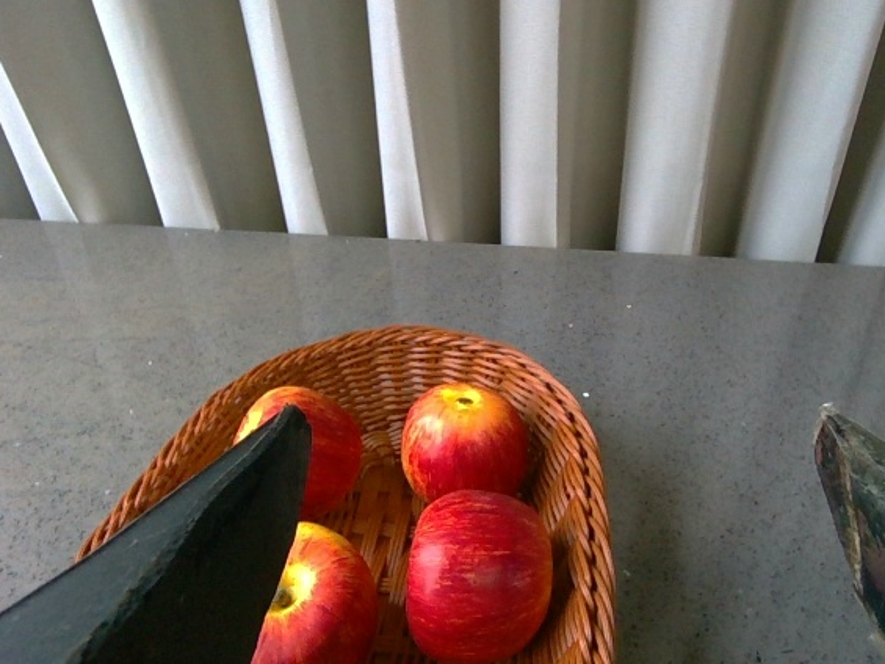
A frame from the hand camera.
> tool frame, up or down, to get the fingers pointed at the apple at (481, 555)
Move the gripper down.
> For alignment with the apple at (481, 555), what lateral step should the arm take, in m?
It comes to 0.017 m to the left.
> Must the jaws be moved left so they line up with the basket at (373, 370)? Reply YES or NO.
YES.
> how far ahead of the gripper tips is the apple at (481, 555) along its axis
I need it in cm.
9.2 cm along the approach axis.
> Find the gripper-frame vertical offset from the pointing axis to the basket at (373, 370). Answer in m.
The gripper should go 0.188 m down.
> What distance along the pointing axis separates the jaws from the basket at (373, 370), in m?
Still 0.270 m.
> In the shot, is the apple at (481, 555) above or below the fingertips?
The apple at (481, 555) appears below the fingertips in the shot.
